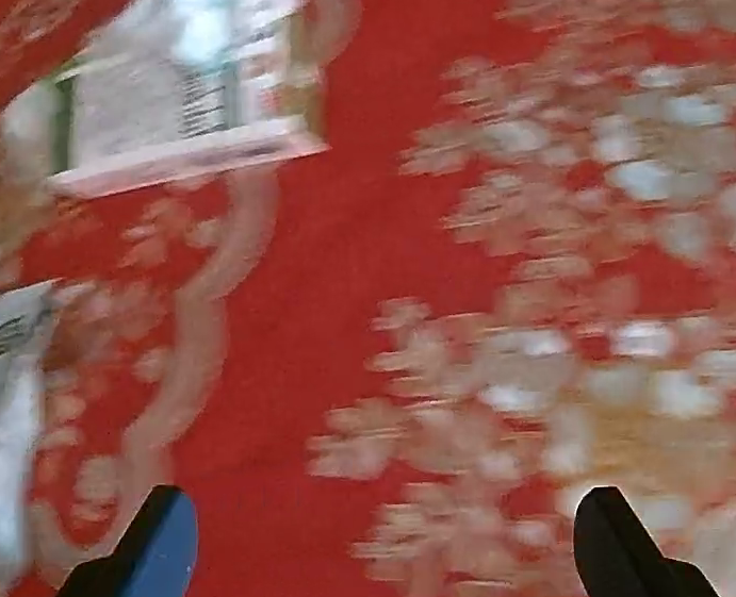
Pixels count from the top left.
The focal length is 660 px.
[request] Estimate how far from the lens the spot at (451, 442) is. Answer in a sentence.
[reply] Looking through the camera, the spot at (451, 442) is about 175 mm away.
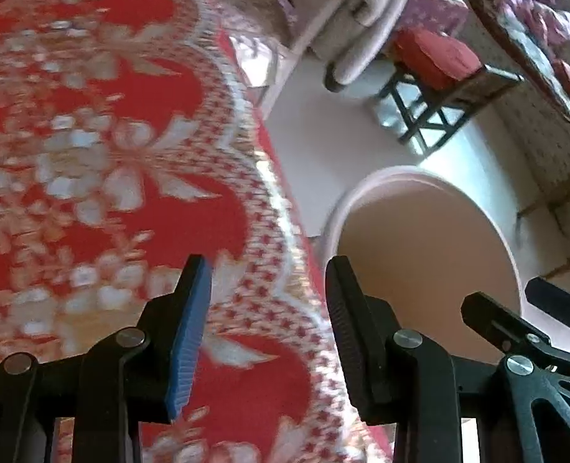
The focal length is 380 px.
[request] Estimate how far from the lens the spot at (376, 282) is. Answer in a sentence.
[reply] Looking through the camera, the spot at (376, 282) is about 561 mm away.
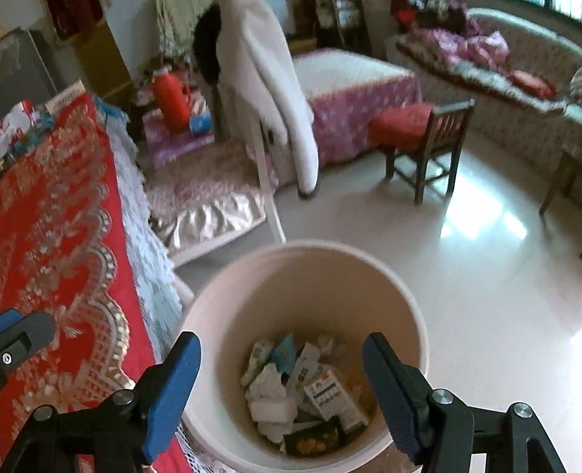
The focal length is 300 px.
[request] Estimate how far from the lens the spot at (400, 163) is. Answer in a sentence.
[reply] Looking through the camera, the spot at (400, 163) is about 1516 mm away.
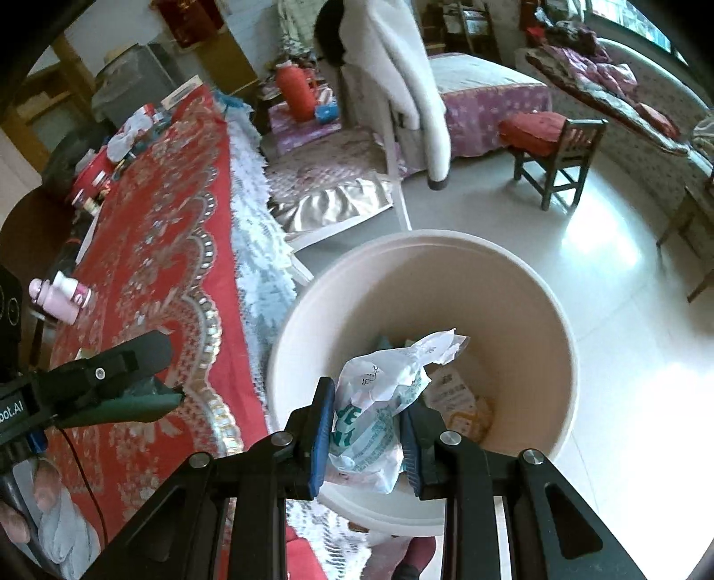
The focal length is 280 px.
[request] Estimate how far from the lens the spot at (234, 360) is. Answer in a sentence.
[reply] Looking through the camera, the spot at (234, 360) is about 223 mm away.
